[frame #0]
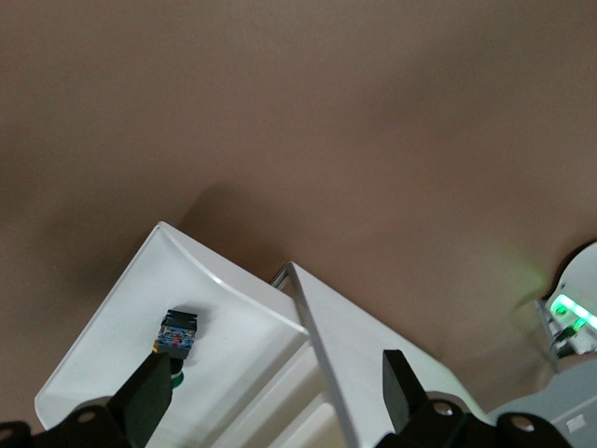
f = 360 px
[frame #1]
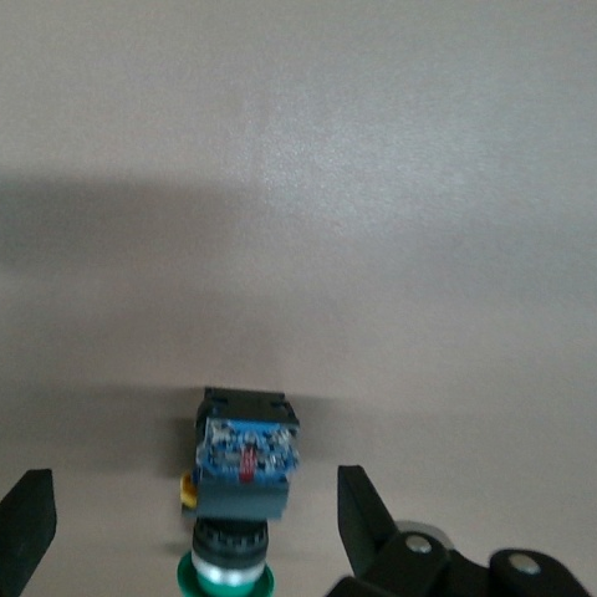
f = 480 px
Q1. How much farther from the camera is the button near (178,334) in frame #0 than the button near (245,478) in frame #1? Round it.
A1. 21 centimetres

